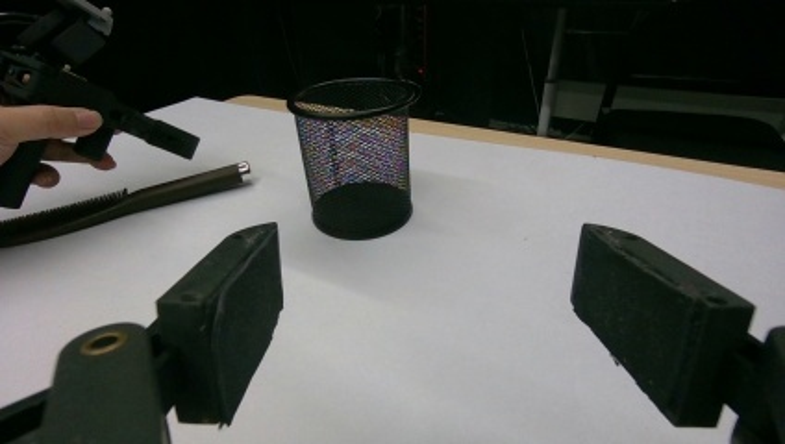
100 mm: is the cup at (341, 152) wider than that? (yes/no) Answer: no
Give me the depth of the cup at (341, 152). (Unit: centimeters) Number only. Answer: 26.6
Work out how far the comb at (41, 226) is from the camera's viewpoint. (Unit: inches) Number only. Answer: 12.8
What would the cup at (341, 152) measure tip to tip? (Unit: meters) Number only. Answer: 0.127
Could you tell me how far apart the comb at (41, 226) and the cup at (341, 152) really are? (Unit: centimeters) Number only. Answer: 26.2
